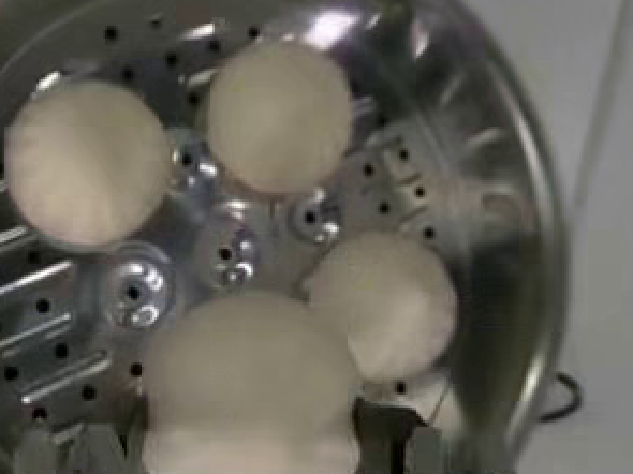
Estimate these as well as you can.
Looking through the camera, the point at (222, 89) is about 0.34 m away.
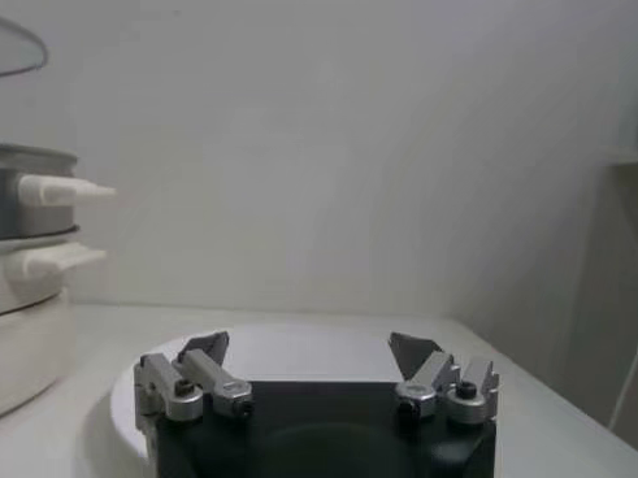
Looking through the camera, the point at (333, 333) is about 0.58 m away.
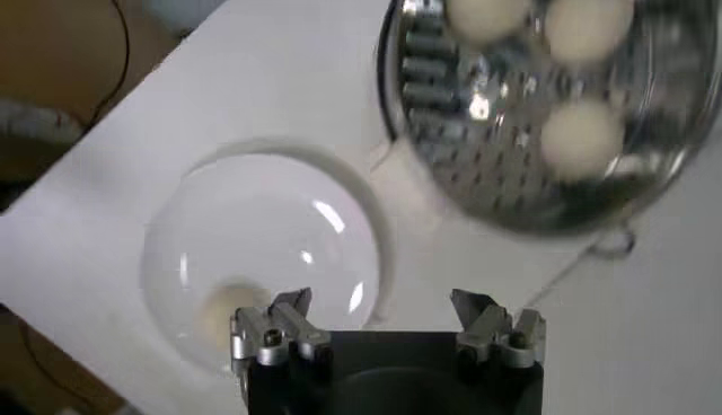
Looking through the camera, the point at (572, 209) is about 0.35 m away.
